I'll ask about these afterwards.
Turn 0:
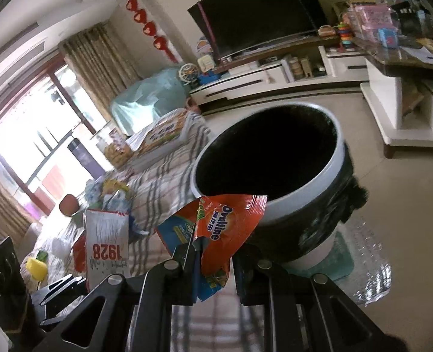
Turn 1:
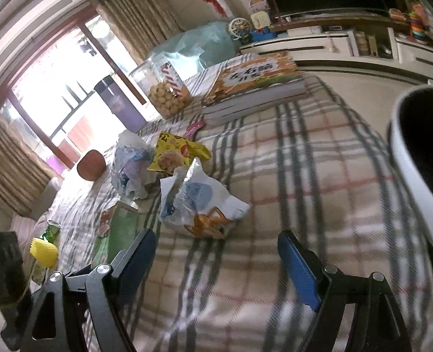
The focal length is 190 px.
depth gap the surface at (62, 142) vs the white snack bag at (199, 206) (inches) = 82.5
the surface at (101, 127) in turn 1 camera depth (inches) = 106.8
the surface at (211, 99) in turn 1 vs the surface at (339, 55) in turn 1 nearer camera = surface at (211, 99) in turn 1
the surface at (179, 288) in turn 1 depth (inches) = 5.1
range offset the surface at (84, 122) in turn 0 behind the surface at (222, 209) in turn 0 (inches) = 75.5
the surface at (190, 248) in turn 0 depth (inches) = 3.9
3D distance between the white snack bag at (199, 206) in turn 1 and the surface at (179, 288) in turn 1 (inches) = 2.9
